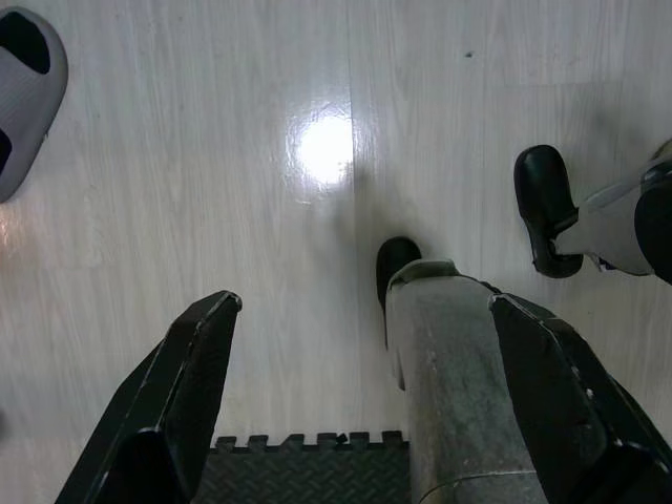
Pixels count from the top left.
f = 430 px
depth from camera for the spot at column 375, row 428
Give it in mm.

I'd say 655 mm.

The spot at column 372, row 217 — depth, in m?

It's 0.611 m away.

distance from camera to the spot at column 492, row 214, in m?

Close to 0.605 m.

